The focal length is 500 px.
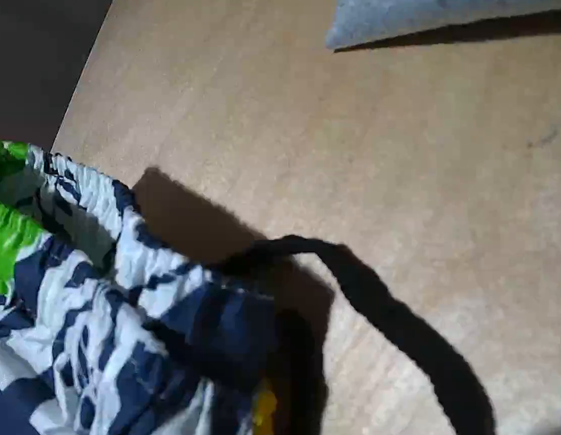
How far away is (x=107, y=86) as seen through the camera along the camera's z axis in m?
0.245

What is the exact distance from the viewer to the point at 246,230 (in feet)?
0.454

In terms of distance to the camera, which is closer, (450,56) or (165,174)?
(450,56)

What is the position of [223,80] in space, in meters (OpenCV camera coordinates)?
(-0.018, -0.046, 0.171)

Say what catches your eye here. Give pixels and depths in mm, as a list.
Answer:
- dark drawstring (421, 332): 95 mm

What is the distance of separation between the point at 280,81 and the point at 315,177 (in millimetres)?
37

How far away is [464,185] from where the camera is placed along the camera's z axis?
100 mm

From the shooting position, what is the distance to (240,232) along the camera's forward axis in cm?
14.0

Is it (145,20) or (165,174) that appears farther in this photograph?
(145,20)

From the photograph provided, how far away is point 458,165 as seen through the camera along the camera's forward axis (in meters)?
0.102

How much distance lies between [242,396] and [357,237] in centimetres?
4.3

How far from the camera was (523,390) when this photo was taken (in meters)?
0.079

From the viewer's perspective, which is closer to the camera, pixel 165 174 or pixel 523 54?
pixel 523 54

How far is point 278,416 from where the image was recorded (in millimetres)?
110

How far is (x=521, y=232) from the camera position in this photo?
3.51 inches

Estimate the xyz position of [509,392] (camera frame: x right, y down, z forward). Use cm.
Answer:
(3.8, 2.8, 8.0)

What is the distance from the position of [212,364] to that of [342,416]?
0.096 ft

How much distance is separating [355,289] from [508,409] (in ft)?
0.129
